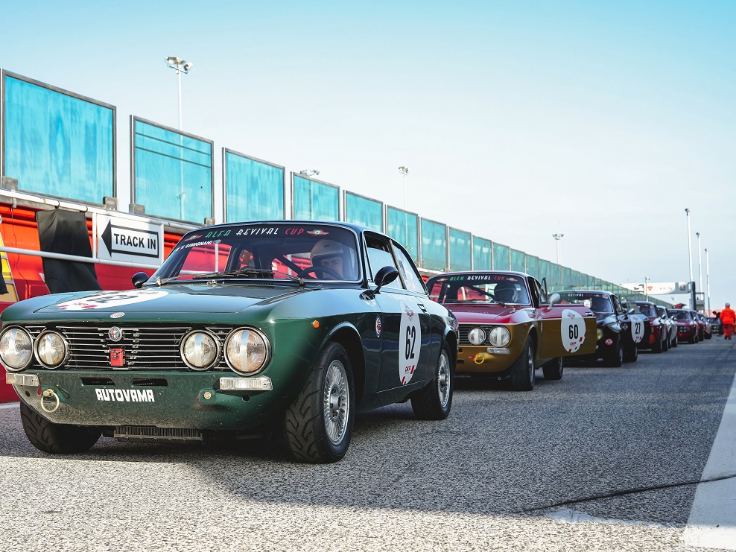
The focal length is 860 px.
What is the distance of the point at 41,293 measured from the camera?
11873 mm

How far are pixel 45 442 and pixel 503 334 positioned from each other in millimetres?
5802

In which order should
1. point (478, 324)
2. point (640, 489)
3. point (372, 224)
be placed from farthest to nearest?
1. point (372, 224)
2. point (478, 324)
3. point (640, 489)

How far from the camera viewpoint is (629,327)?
692 inches

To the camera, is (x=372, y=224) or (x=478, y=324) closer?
(x=478, y=324)

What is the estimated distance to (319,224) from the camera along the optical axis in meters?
6.39

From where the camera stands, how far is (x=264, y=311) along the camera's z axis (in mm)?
4696

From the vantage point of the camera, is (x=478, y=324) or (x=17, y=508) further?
(x=478, y=324)

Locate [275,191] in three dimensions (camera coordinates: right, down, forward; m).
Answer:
(-1.87, -1.71, 17.31)

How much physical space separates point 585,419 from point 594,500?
134 inches

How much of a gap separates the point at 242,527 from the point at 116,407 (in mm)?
1467

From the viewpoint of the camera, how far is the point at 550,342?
452 inches

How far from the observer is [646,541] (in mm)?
3384

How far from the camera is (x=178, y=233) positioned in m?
14.4

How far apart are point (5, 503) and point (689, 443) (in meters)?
4.39

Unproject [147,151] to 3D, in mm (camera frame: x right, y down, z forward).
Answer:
(-3522, -1984, 13711)

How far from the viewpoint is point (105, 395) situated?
15.5ft

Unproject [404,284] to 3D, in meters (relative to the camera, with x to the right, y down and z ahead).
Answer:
(0.31, 0.07, 7.19)

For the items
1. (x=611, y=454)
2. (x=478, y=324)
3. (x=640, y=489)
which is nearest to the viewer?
(x=640, y=489)

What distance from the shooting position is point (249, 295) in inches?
199

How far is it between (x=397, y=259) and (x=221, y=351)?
115 inches

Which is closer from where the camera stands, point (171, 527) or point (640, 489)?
point (171, 527)

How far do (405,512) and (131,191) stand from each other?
10.4m
